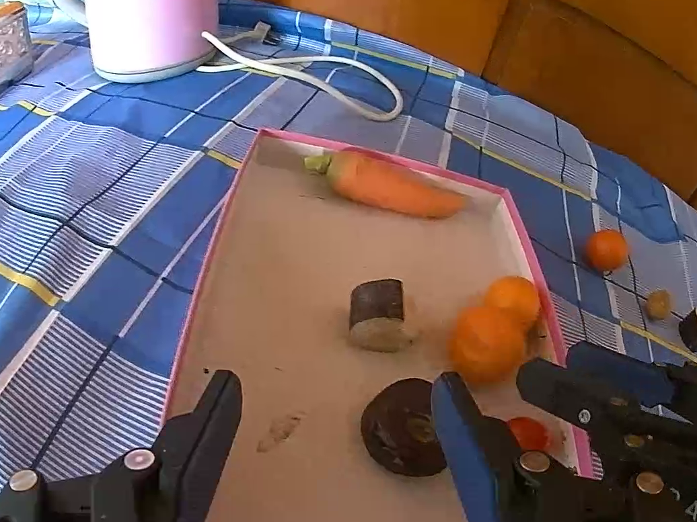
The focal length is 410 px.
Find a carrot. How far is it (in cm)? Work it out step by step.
Location: (373, 182)
Edge pixels: (376, 207), (390, 163)
Size in pixels = √((390 − 376)² + (207 − 163)²) = 46 px
Physical size ≈ 3.1 cm
Depth = focal length × physical size ÷ size in pixels = 410 × 3.1 ÷ 46 = 27.6 cm
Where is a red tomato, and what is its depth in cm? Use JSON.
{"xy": [531, 434], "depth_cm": 16.9}
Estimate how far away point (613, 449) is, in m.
0.092
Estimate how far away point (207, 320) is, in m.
0.193
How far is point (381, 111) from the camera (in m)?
0.377
